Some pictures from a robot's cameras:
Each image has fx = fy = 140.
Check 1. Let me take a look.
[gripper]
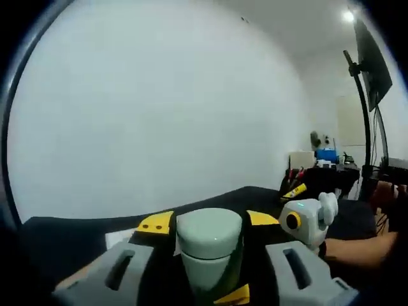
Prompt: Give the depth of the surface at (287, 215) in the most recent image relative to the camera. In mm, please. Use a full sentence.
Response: The distance between the lens and the surface at (287, 215) in the most recent image is 148 mm.

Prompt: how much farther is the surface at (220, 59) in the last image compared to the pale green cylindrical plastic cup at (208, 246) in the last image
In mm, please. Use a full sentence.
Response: Along the optical axis, the surface at (220, 59) in the last image is offset behind the pale green cylindrical plastic cup at (208, 246) in the last image by 570 mm.

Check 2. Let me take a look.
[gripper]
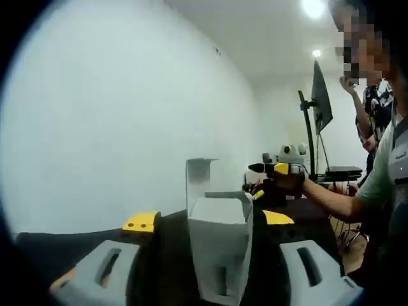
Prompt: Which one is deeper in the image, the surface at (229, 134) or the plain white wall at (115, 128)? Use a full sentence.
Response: For the plain white wall at (115, 128) versus the surface at (229, 134), the deeper object is the surface at (229, 134).

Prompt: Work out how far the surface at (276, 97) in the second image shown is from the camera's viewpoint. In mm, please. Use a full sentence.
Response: The surface at (276, 97) in the second image shown is at a depth of 2154 mm.

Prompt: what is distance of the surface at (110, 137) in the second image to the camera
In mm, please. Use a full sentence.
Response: The surface at (110, 137) in the second image is at a depth of 423 mm.

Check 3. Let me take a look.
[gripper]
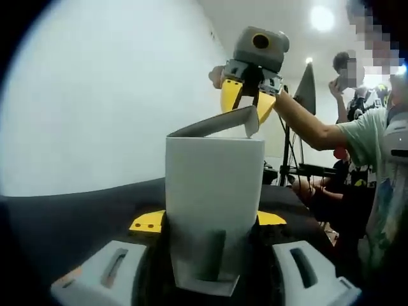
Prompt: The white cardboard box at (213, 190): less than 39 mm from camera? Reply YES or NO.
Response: NO.

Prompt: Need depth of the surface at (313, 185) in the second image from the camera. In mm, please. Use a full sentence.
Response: The surface at (313, 185) in the second image lies at roughly 336 mm from the camera.

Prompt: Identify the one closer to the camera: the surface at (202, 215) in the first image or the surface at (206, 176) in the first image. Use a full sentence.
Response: Looking at the surface at (202, 215) in the first image and the surface at (206, 176) in the first image, what sits nearer the lens is the surface at (202, 215) in the first image.

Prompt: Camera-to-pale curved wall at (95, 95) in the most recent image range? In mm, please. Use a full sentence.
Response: Looking through the camera, the pale curved wall at (95, 95) in the most recent image is about 326 mm away.

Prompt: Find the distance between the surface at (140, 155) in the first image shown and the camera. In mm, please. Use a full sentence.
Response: The z-distance from the camera to the surface at (140, 155) in the first image shown is 449 mm.

